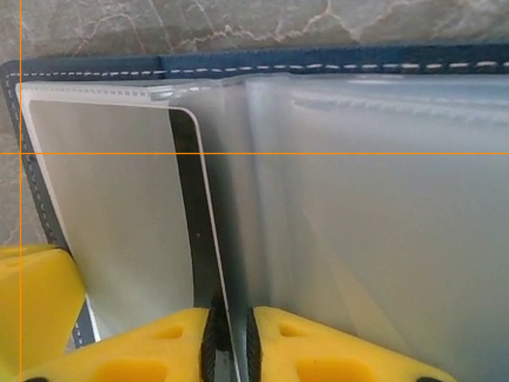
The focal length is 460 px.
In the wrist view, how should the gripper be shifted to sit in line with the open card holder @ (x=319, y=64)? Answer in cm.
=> 1.4 right, 5.3 up
